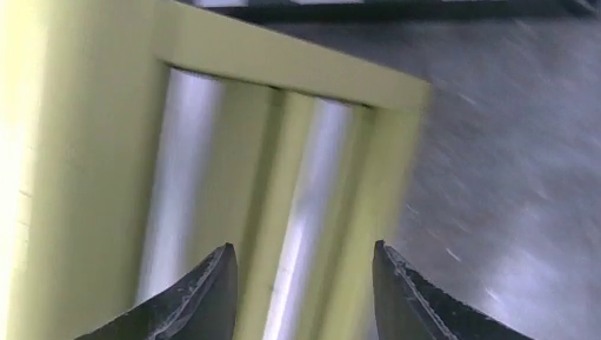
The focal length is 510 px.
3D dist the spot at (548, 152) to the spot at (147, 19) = 16.2 cm
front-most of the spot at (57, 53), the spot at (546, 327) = The spot at (57, 53)
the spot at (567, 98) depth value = 20.1 cm
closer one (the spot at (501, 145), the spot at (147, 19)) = The spot at (147, 19)
